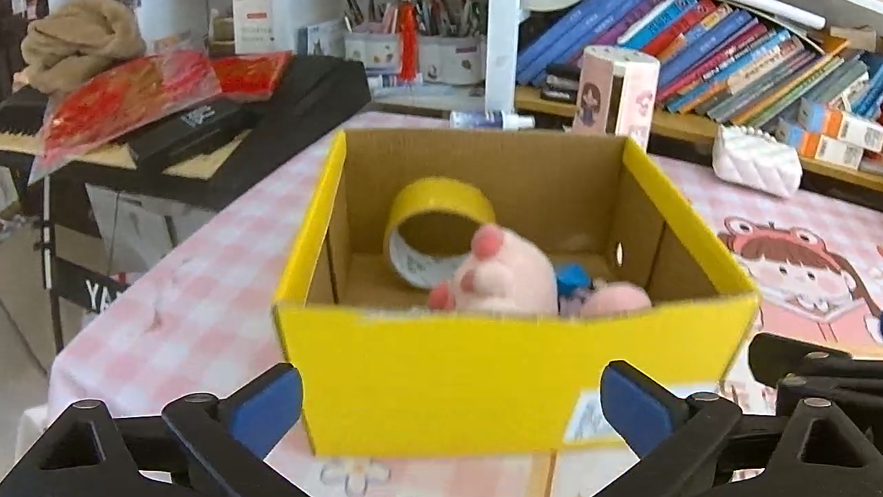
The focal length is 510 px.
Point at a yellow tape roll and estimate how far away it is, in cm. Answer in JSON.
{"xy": [430, 246], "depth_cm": 44.9}
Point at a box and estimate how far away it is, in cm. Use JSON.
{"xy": [395, 379], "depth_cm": 23.7}
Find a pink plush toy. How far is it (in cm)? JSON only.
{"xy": [506, 274], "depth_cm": 30.8}
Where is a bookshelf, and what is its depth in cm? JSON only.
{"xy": [685, 128], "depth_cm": 68.1}
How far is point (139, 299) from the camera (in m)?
0.383
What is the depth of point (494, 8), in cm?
64.6
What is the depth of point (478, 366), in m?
0.235
